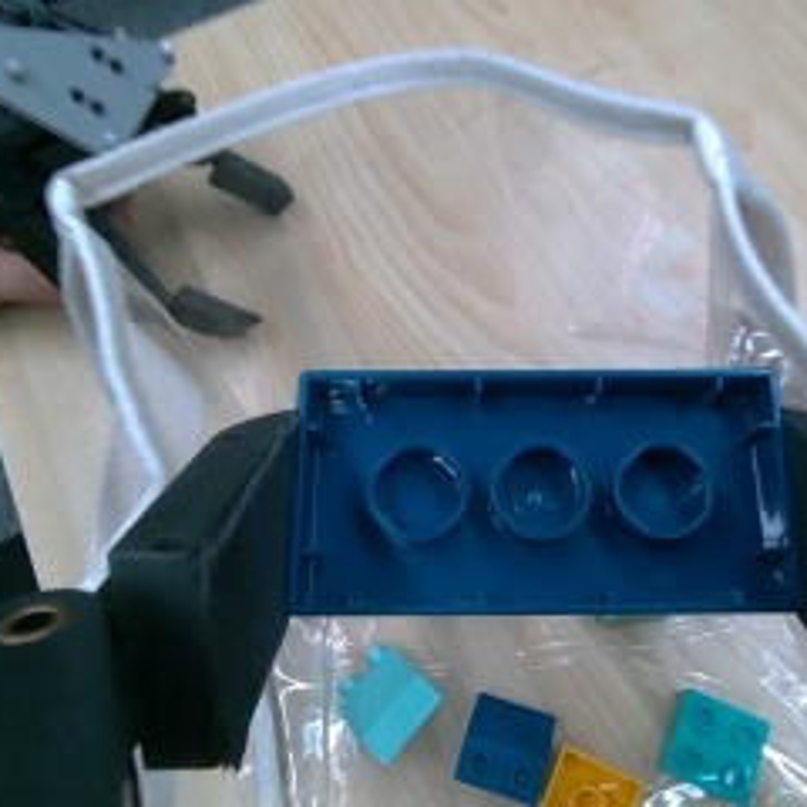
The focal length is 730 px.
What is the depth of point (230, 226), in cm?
39.4
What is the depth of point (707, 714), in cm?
27.3
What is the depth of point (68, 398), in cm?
35.9
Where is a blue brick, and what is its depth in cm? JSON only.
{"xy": [506, 754], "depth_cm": 26.4}
